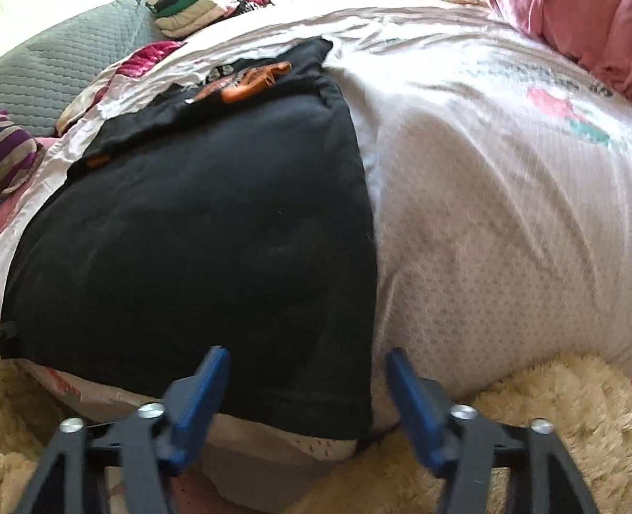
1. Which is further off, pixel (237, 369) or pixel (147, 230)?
Pixel (147, 230)
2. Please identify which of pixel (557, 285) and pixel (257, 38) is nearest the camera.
Pixel (557, 285)
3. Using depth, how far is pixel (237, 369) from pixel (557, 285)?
6.1 inches
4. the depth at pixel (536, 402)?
3.6 inches
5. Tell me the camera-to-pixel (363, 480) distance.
4.4 inches
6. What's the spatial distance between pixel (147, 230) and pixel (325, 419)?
6.1 inches
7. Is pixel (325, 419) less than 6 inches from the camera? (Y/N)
Y
